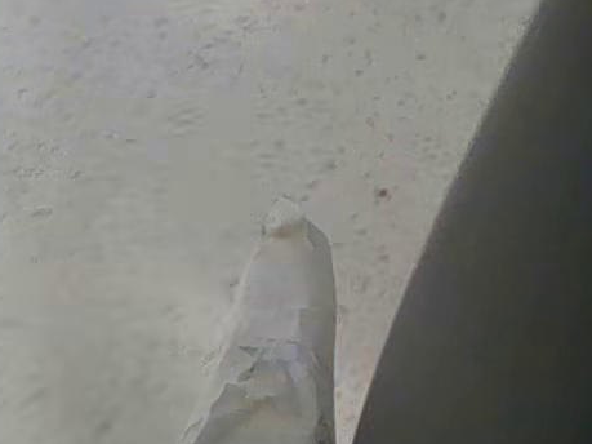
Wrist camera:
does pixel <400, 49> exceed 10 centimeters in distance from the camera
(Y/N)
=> Y
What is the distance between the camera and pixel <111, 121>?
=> ~25.4 centimeters
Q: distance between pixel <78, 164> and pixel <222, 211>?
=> ~4.4 centimeters
